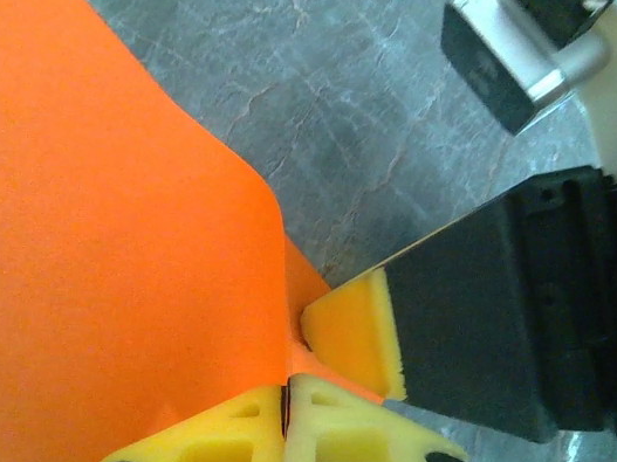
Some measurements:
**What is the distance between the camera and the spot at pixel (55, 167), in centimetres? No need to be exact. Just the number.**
11

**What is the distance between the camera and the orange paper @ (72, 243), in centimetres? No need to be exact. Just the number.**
11

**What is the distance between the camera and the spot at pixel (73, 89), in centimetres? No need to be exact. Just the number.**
12

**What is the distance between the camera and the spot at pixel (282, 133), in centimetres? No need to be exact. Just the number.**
16

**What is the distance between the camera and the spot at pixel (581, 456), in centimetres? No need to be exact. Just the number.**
23

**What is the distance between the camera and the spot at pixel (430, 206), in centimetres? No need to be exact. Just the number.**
19

